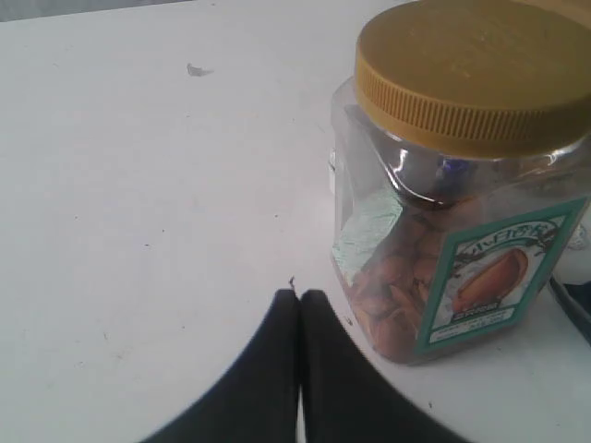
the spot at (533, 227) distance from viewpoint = 18.4cm.
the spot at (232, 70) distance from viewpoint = 49.0cm.
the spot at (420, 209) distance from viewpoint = 17.0cm.
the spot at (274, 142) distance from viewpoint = 39.4cm.
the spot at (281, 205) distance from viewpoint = 33.7cm.
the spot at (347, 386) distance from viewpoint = 7.4cm.
